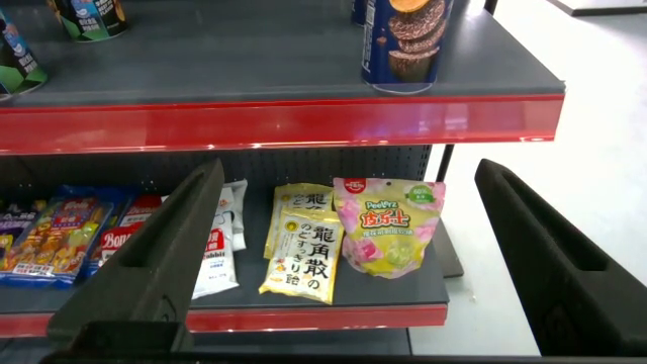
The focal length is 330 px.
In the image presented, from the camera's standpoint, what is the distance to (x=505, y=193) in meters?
0.11

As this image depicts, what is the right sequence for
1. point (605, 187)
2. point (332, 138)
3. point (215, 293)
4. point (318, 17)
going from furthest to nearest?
point (605, 187) > point (215, 293) > point (318, 17) > point (332, 138)

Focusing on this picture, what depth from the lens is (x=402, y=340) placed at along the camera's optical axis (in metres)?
0.92

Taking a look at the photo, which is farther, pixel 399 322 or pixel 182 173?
pixel 182 173

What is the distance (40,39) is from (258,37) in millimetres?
263

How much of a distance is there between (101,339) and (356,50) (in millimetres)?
332

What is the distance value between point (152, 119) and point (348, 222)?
37.2cm

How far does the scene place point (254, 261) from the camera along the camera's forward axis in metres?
0.66

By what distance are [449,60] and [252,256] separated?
50.6cm

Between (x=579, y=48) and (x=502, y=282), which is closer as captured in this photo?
(x=502, y=282)

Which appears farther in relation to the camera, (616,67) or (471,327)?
(616,67)

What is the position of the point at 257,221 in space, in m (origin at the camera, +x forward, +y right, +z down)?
(0.725, -0.145, 0.084)

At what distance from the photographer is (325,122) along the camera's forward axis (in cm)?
27.9

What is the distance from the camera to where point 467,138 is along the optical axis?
0.29 m

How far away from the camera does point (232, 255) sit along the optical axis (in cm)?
63.9

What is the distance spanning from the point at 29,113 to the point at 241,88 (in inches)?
6.81

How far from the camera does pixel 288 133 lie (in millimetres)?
281

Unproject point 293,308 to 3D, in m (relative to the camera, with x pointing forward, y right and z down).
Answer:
(0.592, -0.054, 0.223)

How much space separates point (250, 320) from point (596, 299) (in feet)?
2.00

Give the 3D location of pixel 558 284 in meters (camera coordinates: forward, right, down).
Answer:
(0.082, 0.057, 0.025)

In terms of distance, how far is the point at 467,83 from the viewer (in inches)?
11.15

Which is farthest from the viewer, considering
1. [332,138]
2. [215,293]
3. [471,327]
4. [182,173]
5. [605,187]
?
[605,187]

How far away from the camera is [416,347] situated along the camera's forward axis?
105.3 centimetres
